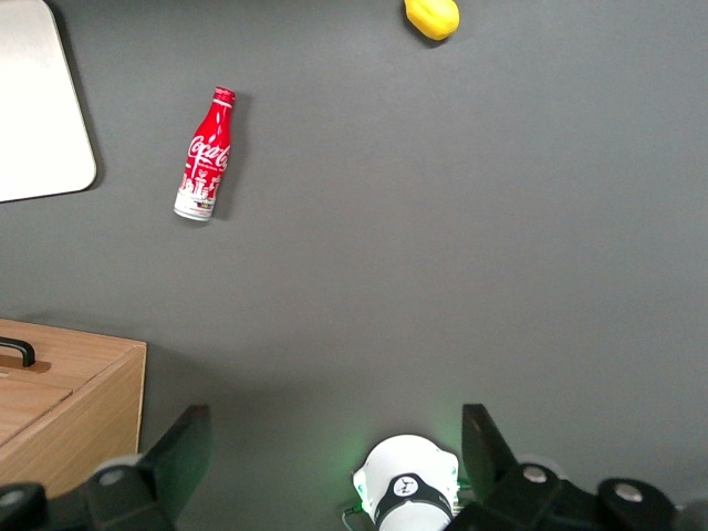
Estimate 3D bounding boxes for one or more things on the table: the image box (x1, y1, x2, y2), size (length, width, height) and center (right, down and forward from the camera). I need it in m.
1. red coca-cola bottle: [174, 86, 236, 221], [0.191, 0.053, 0.047], [-0.208, -0.160, 0.626] m

